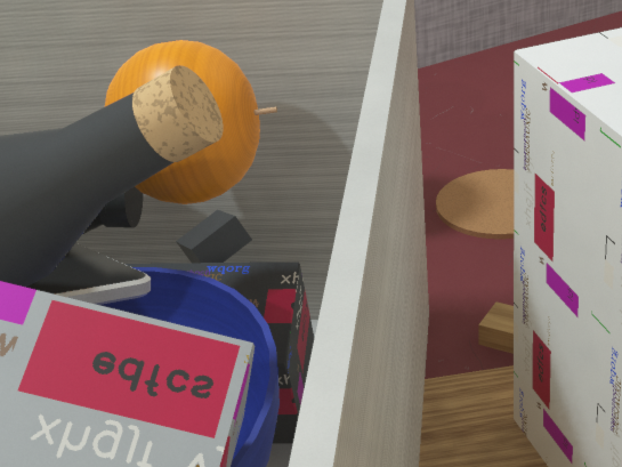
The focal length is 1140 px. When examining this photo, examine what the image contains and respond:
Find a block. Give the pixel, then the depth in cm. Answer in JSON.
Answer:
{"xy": [215, 239], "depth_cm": 61.2}

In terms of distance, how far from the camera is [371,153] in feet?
1.345

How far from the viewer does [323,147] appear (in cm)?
63.7

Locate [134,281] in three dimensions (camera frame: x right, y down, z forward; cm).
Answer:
(-7.7, 2.1, 50.0)

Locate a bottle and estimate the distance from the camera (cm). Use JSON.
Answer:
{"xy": [48, 180], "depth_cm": 41.7}

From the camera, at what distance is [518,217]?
0.537m

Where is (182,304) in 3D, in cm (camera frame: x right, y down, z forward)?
(-6.0, 3.3, 53.2)

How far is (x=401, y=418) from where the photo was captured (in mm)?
477

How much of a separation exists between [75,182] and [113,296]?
0.295 ft

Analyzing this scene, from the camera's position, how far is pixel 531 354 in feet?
1.841

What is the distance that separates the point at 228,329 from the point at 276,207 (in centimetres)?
15.9

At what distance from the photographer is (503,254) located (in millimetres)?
748

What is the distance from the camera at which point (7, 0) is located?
2.016 ft

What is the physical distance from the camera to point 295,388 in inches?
22.77

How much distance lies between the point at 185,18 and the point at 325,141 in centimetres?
10.0

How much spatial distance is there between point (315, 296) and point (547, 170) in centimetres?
23.0
